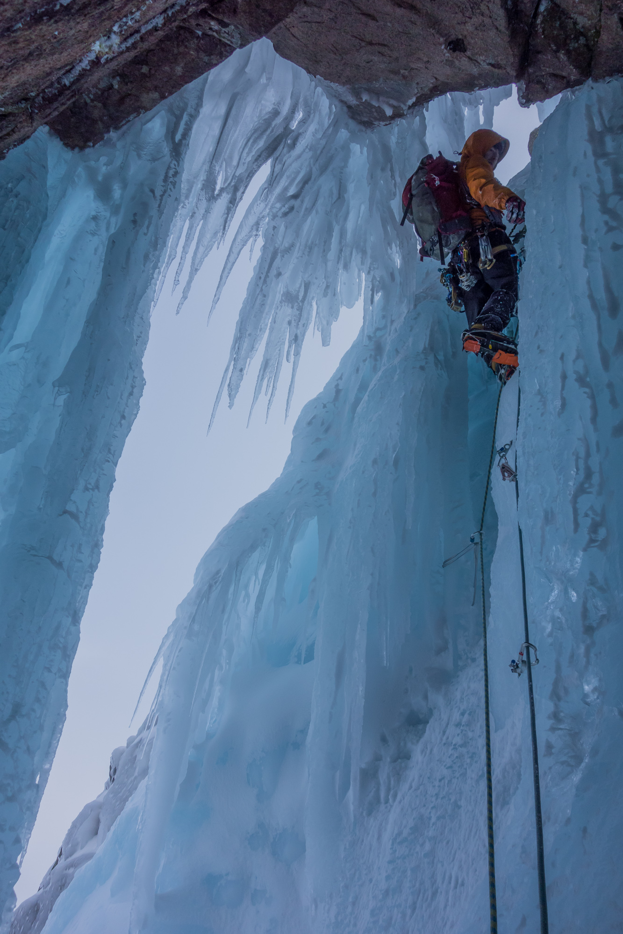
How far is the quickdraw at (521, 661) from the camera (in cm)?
217.4
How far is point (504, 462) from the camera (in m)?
2.982
